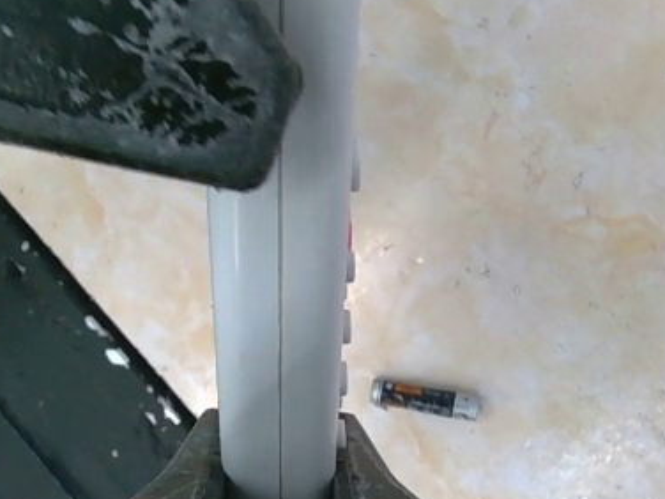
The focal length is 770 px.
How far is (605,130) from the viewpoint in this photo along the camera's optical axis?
29.0 centimetres

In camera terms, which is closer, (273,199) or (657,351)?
(273,199)

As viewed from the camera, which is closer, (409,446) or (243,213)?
(243,213)

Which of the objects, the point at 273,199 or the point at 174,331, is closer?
the point at 273,199

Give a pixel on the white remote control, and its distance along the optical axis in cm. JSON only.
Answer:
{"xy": [282, 243], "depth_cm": 8.8}

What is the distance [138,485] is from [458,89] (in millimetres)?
211

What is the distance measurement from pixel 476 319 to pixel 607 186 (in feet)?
0.226

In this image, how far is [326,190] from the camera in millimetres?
87

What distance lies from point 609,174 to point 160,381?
198 mm

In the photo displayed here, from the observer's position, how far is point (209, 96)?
0.203 feet

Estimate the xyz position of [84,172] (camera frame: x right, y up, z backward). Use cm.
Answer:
(-10.6, 3.2, -32.6)

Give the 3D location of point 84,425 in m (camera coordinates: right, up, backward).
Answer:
(-0.109, -0.077, -0.326)

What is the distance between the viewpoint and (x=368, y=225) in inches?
12.05

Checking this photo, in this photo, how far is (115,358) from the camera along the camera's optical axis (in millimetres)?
324

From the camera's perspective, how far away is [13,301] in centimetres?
33.1

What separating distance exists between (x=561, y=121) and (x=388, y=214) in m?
0.073

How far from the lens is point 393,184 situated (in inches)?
11.96

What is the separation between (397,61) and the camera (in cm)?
30.3
